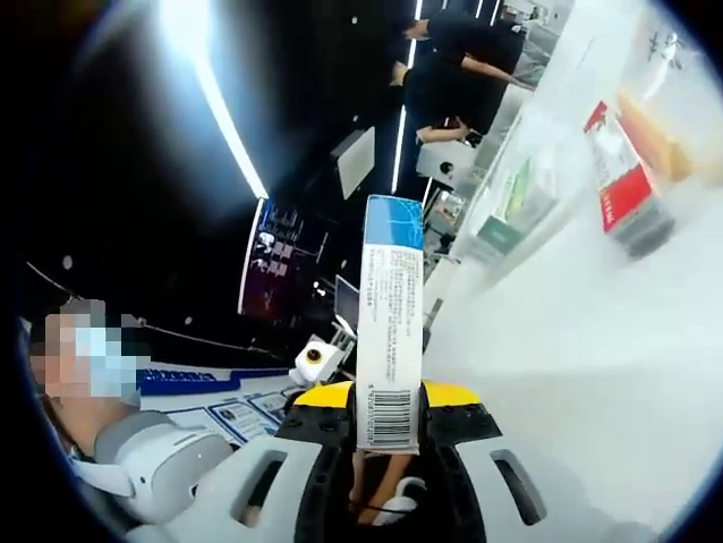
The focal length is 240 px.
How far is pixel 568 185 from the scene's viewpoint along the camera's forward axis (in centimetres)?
17.6

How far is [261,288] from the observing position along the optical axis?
3.460 feet

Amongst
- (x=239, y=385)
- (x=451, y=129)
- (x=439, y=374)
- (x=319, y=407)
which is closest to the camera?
(x=319, y=407)

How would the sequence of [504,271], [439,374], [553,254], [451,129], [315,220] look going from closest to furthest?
[553,254] → [504,271] → [439,374] → [315,220] → [451,129]

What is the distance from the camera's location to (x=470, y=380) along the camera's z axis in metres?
0.23

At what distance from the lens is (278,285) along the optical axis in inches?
41.73

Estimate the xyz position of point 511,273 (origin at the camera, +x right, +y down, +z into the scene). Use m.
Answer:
(0.192, 0.002, 0.265)

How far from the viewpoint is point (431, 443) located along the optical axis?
6.1 cm

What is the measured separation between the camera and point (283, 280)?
41.54 inches

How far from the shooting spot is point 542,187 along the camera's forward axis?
193 mm

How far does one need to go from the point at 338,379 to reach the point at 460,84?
4.931 feet

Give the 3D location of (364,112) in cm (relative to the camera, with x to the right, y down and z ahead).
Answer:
(-1.6, -240.6, 306.4)

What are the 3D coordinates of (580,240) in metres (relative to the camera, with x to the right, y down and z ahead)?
(0.172, -0.026, 0.129)

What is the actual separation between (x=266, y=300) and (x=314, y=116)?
2440 millimetres

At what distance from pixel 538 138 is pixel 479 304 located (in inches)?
15.39

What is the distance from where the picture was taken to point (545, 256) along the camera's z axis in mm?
187

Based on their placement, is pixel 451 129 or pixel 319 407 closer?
pixel 319 407

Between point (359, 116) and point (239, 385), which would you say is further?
point (359, 116)

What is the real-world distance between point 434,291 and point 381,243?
6.833 feet

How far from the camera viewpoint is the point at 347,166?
323.9 centimetres

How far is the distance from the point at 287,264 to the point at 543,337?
1008mm

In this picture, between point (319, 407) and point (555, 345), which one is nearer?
point (319, 407)

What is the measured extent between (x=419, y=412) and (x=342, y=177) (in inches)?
139.44
